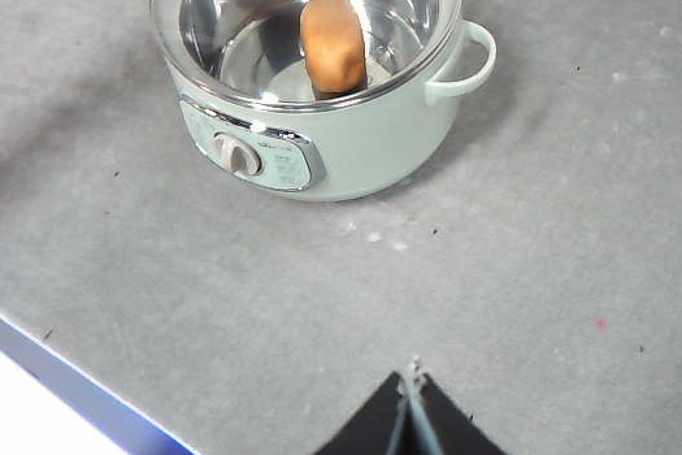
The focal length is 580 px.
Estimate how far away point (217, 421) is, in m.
0.444
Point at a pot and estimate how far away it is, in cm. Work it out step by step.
Pixel: (298, 143)
Edges: (174, 81), (485, 81)
Size in the image = 485 - 174 = 311 px
True size ≈ 23.0 cm
Depth = focal length × true size / size in the image = 580 × 23.0 / 311 = 42.9 cm
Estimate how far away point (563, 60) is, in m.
0.597
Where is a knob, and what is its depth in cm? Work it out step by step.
Pixel: (238, 159)
Edges: (215, 142), (259, 172)
Size in the image = √((259 - 215)² + (172 - 142)²) = 53 px
True size ≈ 3.9 cm
Depth = focal length × true size / size in the image = 580 × 3.9 / 53 = 42.7 cm
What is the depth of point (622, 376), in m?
0.457
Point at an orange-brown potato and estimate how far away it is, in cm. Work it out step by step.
Pixel: (330, 25)
Edges: (302, 48), (361, 37)
Size in the image = √((361 - 302)² + (48 - 37)²) = 60 px
True size ≈ 4.9 cm
Depth = focal length × true size / size in the image = 580 × 4.9 / 60 = 47.4 cm
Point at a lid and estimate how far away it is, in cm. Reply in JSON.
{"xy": [226, 26], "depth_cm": 51.2}
